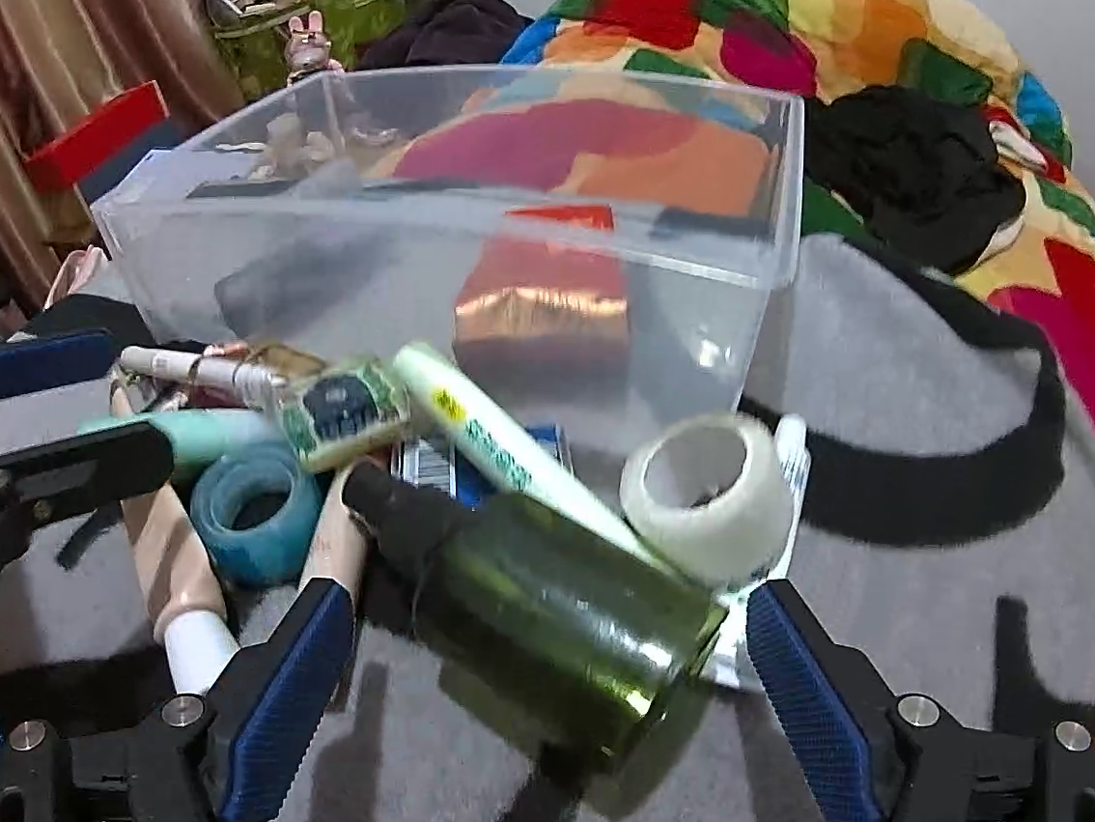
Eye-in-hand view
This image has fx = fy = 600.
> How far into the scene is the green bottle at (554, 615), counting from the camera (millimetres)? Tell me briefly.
From the lens, the green bottle at (554, 615) is about 100 millimetres away.
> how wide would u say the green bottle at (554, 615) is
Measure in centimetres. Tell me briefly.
The green bottle at (554, 615) is approximately 3.5 centimetres in width.
